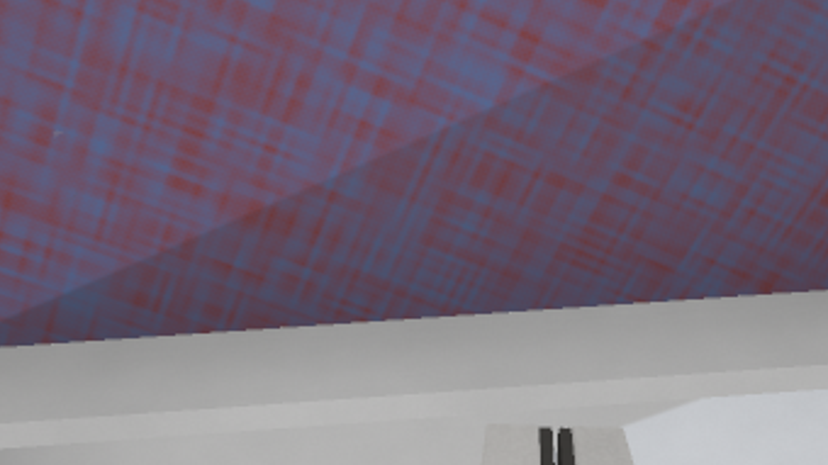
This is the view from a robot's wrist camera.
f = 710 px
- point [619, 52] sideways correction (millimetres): 16 right
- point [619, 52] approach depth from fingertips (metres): 0.057
